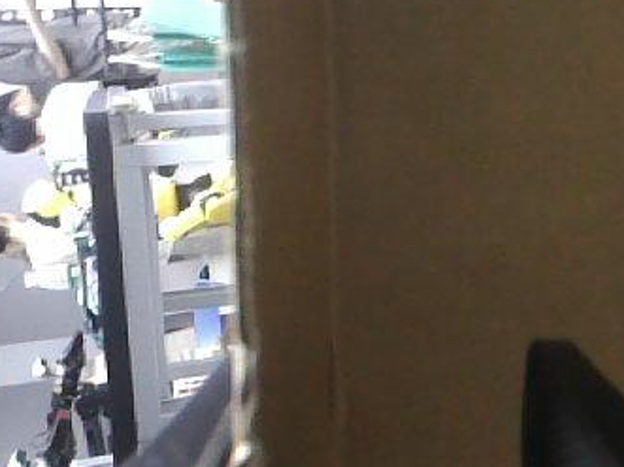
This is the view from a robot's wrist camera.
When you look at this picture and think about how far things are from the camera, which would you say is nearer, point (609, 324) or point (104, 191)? point (609, 324)
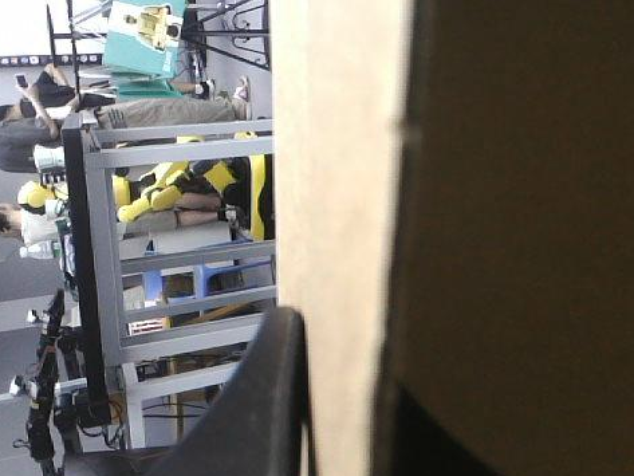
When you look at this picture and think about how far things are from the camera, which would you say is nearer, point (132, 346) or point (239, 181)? point (132, 346)
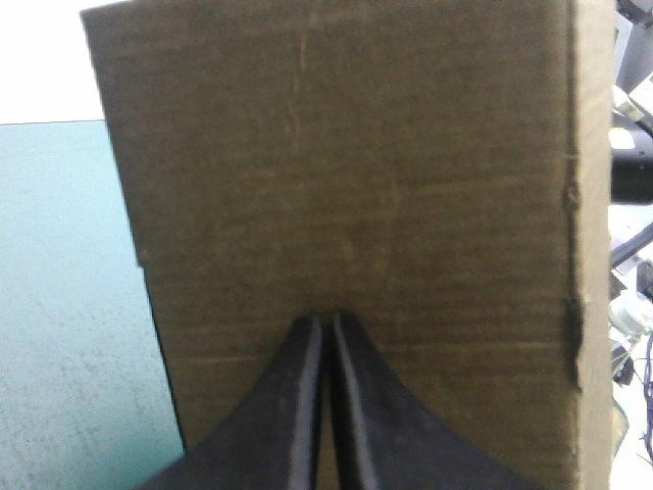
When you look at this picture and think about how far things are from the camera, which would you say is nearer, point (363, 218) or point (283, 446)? point (283, 446)
